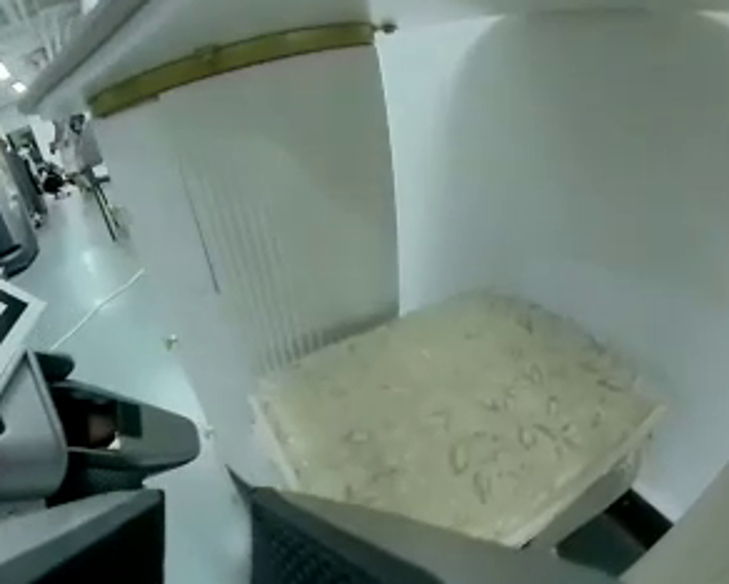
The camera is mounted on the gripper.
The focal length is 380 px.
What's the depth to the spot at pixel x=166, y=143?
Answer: 0.323 m
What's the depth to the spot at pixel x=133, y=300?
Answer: 1.390 m
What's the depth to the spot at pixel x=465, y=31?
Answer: 0.537 m
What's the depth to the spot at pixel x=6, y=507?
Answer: 0.093 m
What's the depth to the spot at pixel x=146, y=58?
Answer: 0.236 m
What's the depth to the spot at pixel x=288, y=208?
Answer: 0.398 m
